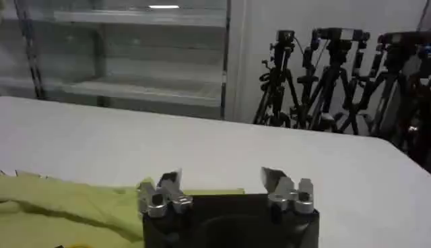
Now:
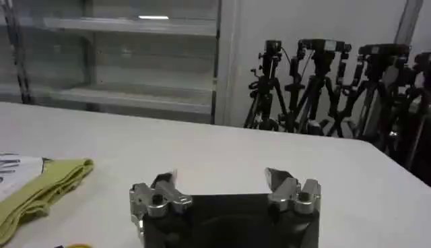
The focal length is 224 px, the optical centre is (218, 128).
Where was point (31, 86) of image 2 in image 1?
[44, 80]
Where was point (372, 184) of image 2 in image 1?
[389, 188]
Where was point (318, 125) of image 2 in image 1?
[332, 118]
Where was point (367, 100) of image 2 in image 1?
[385, 92]
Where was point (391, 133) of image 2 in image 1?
[411, 127]
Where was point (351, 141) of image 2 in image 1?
[366, 139]
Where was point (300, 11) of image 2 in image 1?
out of view
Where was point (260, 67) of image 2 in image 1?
[272, 59]
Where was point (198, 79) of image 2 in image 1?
[208, 71]
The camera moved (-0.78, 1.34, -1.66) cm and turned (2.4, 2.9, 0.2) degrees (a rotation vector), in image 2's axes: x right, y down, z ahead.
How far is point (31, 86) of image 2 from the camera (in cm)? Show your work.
Same point in image 1: (44, 80)
Lens distortion: small
Without the rotation = (44, 80) rotated by (-2.4, -2.9, -0.2) degrees = (26, 89)
Shift in x = 26 - 31 = -5 px, too small to triangulate
Depth ≈ 111.6 cm
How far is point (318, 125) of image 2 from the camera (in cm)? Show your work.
Same point in image 1: (332, 118)
Lens distortion: small
Without the rotation = (332, 118) rotated by (-2.4, -2.9, -0.2) degrees = (318, 127)
Shift in y = 127 - 125 = 2 px, too small to triangulate
Depth ≈ 124.4 cm
